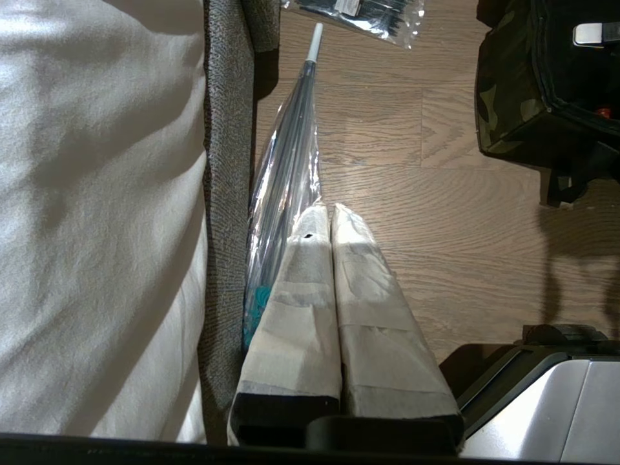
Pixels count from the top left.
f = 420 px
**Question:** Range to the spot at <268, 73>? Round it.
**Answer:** 26 inches

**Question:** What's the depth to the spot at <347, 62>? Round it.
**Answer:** 27 inches

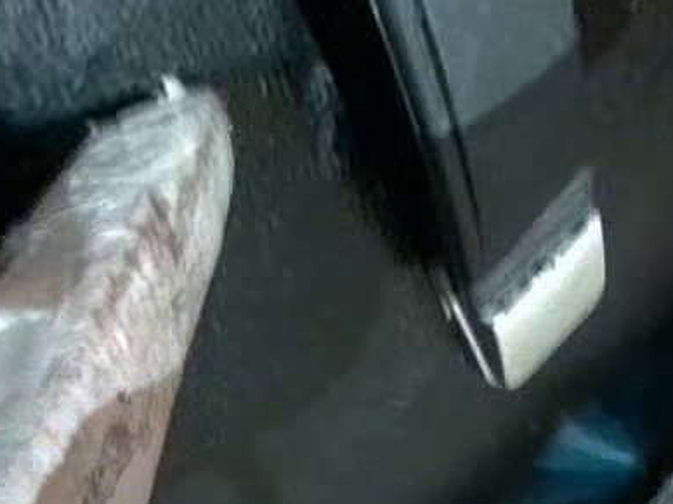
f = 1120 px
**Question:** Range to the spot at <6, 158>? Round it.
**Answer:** 5 inches

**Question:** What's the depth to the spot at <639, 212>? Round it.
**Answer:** 8 inches

